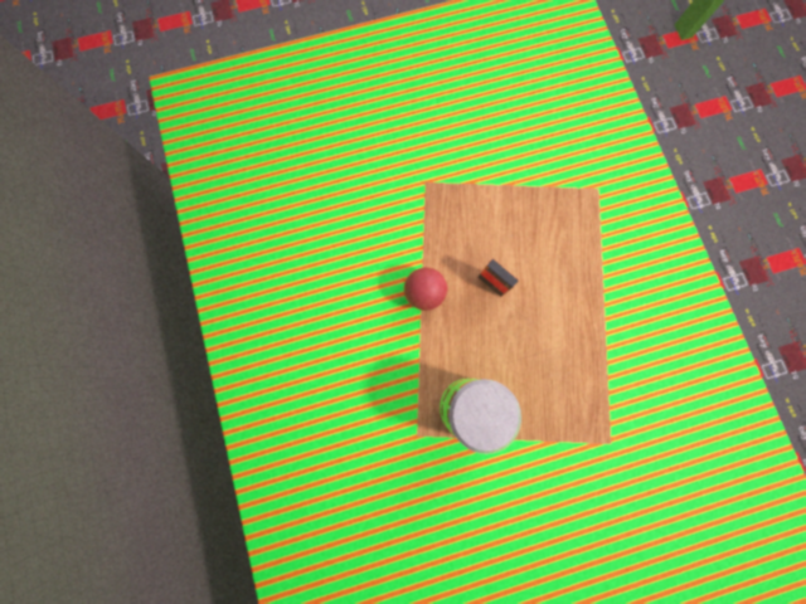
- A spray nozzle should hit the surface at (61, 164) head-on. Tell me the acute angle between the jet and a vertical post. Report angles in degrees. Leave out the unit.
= 90
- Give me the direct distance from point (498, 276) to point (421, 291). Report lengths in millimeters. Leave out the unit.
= 95
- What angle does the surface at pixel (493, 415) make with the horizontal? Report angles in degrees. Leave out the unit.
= 0
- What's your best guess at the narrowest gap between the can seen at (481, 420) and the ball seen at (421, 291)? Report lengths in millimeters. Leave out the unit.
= 95
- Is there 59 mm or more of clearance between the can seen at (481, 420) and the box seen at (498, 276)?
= Yes
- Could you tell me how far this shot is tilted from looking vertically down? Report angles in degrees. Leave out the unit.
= 10
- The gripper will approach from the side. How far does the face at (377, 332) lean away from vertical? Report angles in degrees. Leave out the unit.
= 90
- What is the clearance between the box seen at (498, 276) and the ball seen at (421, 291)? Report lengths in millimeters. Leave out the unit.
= 47
